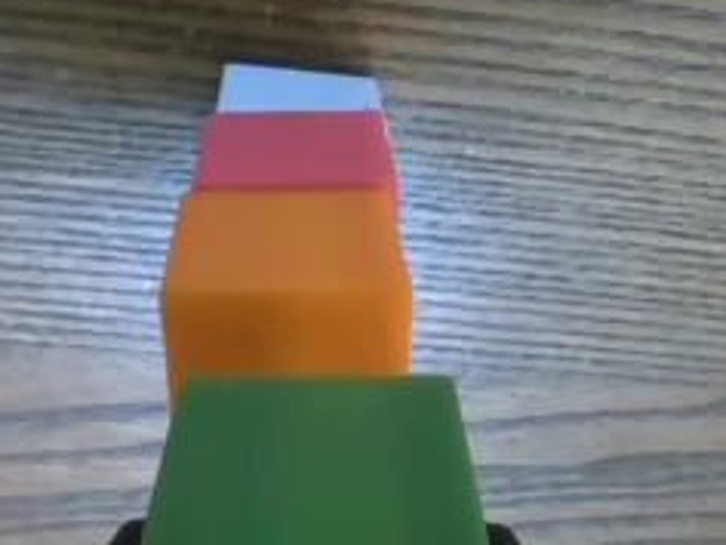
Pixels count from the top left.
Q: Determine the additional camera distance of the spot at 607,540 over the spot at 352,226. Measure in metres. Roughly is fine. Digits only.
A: 0.10
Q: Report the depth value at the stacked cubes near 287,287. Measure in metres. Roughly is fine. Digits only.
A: 0.11
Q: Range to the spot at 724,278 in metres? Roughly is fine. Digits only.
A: 0.19
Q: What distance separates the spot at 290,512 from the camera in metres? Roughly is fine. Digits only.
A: 0.08
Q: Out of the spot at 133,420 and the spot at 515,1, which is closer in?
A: spot at 515,1
